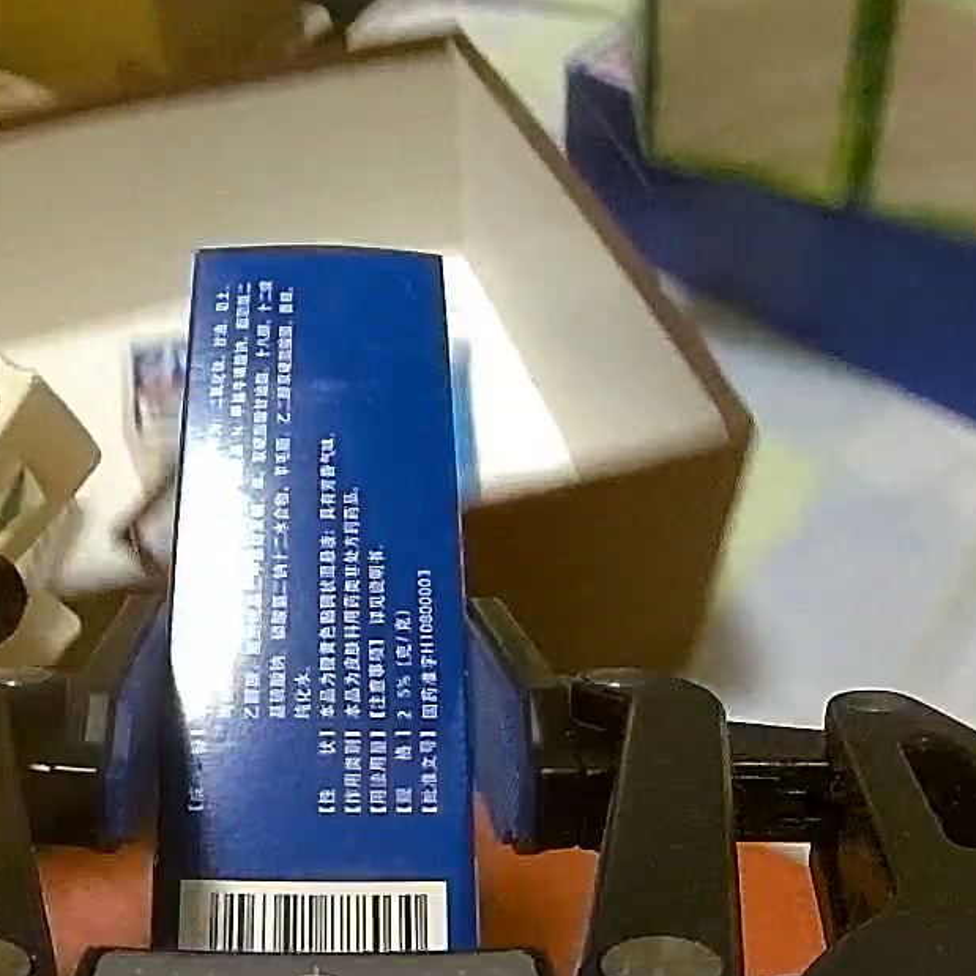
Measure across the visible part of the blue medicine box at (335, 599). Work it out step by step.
Real span ≈ 3.3 cm
Endpoints: (171, 599), (465, 599)
Span in the image = 465 - 171 = 294 px
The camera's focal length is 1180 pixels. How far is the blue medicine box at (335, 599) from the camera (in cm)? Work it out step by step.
Depth = focal length · real span / span in the image = 1180 · 3.3 / 294 = 13.2 cm
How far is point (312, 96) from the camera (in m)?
0.473
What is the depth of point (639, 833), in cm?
7.2
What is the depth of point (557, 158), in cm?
40.2
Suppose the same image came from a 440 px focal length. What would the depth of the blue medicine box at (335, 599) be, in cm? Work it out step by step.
Depth = focal length · real span / span in the image = 440 · 3.3 / 294 = 4.9 cm
